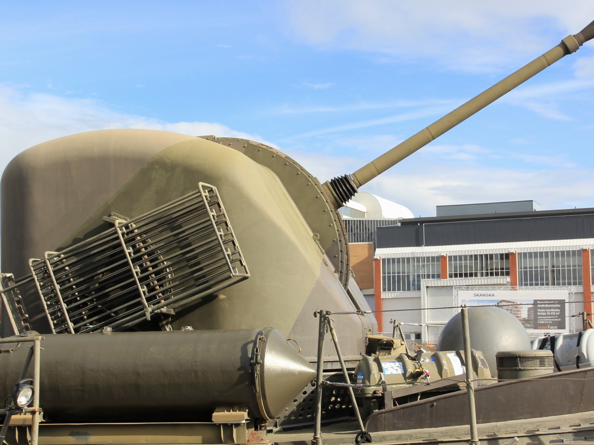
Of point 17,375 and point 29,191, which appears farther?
point 29,191

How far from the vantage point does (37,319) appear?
28.5 ft

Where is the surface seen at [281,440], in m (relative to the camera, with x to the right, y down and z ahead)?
(-0.18, 2.46, 7.55)

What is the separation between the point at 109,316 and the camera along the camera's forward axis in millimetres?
8395

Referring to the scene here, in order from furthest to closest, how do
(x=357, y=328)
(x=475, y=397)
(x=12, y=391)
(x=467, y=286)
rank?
(x=467, y=286) → (x=357, y=328) → (x=475, y=397) → (x=12, y=391)

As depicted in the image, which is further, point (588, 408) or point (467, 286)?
point (467, 286)

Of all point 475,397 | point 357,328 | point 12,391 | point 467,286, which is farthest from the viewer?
point 467,286

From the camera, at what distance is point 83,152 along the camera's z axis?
8.84 metres

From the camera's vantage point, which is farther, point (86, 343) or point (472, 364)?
point (472, 364)

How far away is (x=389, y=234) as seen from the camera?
59527 millimetres

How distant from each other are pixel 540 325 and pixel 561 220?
11218 millimetres

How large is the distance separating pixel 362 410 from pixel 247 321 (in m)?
1.81

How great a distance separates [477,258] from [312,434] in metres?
49.2

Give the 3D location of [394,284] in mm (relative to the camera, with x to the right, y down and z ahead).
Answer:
(8479, 5450, 58431)

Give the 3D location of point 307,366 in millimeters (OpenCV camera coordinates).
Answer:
(106, 1451, 6769)

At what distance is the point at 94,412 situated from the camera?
669cm

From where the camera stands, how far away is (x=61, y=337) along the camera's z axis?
23.1 feet

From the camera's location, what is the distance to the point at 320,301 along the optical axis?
29.2 feet

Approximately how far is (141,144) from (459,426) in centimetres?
525

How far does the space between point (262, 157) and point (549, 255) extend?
47.0 m

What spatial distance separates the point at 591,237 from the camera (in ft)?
171

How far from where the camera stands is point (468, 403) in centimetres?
715

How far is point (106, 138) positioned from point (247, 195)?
205 cm
